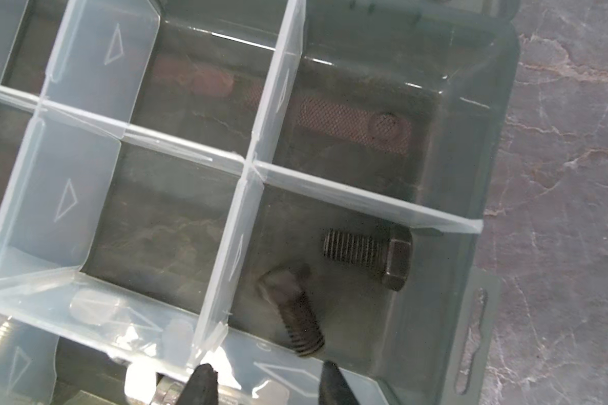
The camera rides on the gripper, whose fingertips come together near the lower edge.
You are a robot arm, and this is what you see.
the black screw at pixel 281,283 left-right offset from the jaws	right: 0.8 centimetres
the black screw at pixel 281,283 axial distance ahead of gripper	6.0 centimetres
